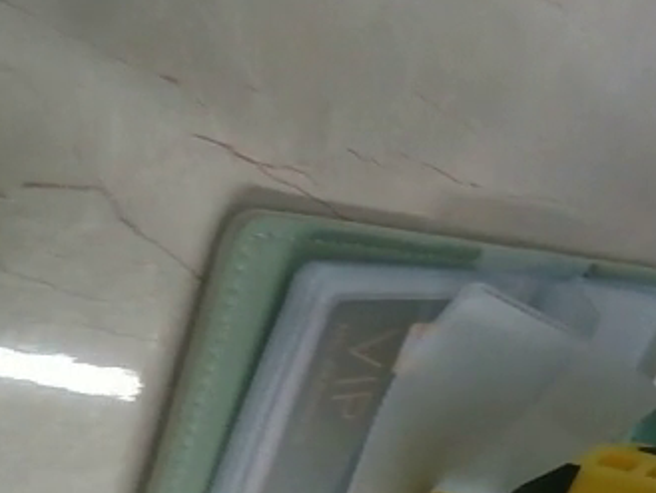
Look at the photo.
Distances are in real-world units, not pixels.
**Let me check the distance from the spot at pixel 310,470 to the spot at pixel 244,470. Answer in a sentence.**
In the real scene, the spot at pixel 310,470 and the spot at pixel 244,470 are separated by 1.5 centimetres, point to point.

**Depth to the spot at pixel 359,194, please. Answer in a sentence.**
The photo places the spot at pixel 359,194 at a depth of 13.6 centimetres.

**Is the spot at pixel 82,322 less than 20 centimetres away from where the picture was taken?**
yes

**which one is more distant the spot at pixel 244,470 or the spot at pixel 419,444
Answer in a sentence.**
Checking the spot at pixel 244,470 against the spot at pixel 419,444, the farther from the camera turns out to be the spot at pixel 419,444.

